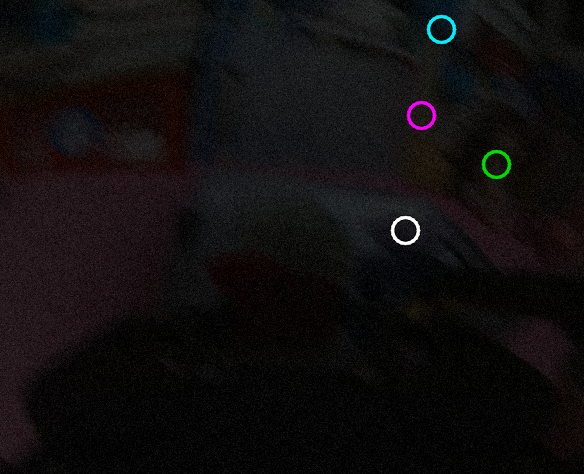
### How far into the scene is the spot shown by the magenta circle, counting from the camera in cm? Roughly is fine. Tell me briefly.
About 49 cm.

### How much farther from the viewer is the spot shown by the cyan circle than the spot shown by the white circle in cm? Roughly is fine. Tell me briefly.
Approximately 11 cm.

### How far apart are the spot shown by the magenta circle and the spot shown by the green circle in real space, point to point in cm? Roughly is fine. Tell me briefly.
Roughly 19 cm.

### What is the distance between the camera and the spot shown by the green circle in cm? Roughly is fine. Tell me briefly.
Estimated at 41 cm.

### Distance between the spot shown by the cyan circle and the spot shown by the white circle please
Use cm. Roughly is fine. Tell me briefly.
Estimated: 45 cm.

